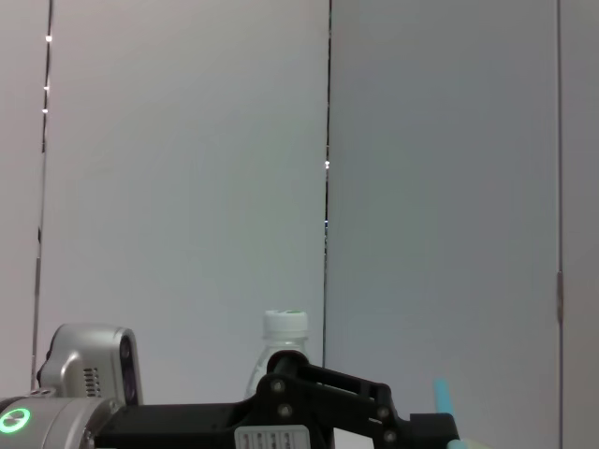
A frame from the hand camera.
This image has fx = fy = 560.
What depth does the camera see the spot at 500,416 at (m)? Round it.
0.59 metres
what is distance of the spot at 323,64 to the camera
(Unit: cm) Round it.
88 centimetres
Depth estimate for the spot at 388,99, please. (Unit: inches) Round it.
30 inches
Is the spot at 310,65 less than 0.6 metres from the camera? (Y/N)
N
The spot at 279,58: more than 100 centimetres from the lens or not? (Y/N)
N
